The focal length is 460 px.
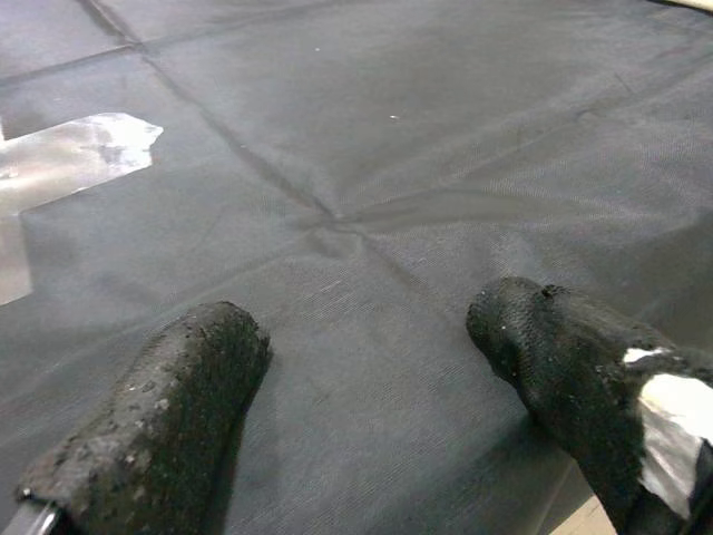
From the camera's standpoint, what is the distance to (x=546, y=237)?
0.136m

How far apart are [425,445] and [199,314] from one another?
0.051 metres

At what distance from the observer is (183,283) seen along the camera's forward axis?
0.419ft

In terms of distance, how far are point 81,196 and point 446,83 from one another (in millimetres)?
162

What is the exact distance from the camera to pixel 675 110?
0.631 feet

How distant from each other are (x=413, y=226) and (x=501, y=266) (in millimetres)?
30

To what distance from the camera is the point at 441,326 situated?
11.4 centimetres

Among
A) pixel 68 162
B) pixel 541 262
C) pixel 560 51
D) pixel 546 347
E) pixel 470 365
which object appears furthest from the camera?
pixel 560 51

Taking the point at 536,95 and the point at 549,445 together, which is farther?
the point at 536,95

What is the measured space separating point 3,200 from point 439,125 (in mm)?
163

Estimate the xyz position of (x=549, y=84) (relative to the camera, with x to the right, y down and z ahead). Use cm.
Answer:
(8.9, -8.7, 21.1)

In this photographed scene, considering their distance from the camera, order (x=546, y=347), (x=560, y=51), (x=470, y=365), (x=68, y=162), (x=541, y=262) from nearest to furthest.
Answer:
(x=546, y=347) → (x=470, y=365) → (x=541, y=262) → (x=68, y=162) → (x=560, y=51)

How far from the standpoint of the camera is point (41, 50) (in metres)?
0.258

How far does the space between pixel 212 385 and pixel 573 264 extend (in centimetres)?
10.3

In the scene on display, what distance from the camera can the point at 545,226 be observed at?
13.9 centimetres

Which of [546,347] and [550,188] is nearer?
[546,347]

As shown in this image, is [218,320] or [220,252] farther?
[220,252]

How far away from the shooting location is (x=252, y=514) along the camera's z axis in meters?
0.080

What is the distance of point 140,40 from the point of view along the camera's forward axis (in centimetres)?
26.4

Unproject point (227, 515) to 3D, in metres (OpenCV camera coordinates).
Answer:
(-0.023, 0.043, 0.079)

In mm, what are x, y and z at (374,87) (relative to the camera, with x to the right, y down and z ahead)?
(7, -86, 215)

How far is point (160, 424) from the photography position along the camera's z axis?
0.062 m
